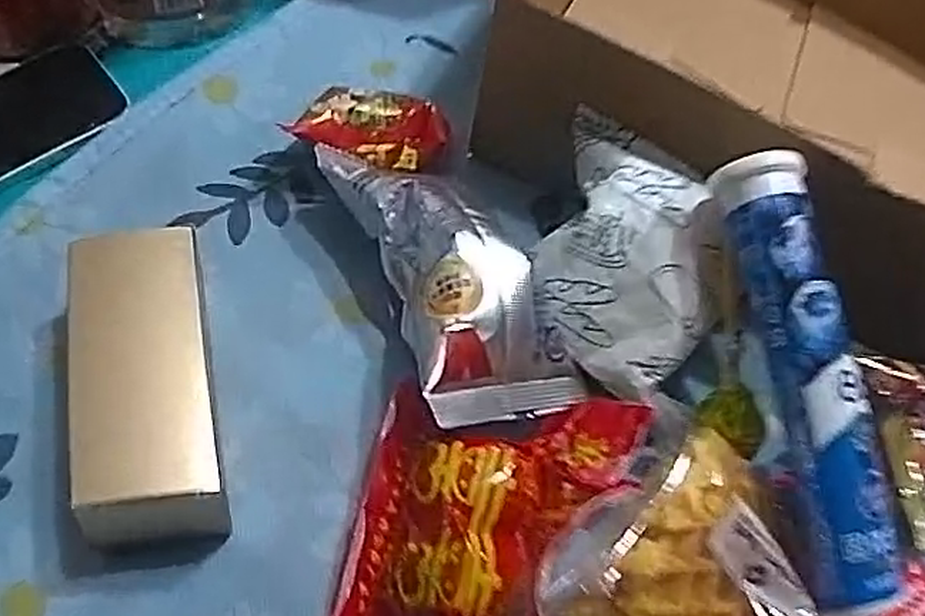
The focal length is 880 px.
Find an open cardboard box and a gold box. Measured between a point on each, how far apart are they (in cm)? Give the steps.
Open cardboard box: at (807, 14), depth ≈ 42.5 cm
Gold box: at (142, 384), depth ≈ 25.6 cm
Difference in the image plane ≈ 38.2 cm
Depth difference = 42.5 - 25.6 = 16.9 cm
Distance = sqrt(difference in the image plane^2 + depth difference^2) = sqrt(38.2^2 + 16.9^2) = 41.8 cm
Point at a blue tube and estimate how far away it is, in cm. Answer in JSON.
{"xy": [807, 384], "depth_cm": 24.0}
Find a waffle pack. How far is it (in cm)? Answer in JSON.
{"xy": [675, 599], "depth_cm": 23.0}
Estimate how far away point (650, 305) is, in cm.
27.5
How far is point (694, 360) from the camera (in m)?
0.296
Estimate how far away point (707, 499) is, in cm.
23.5
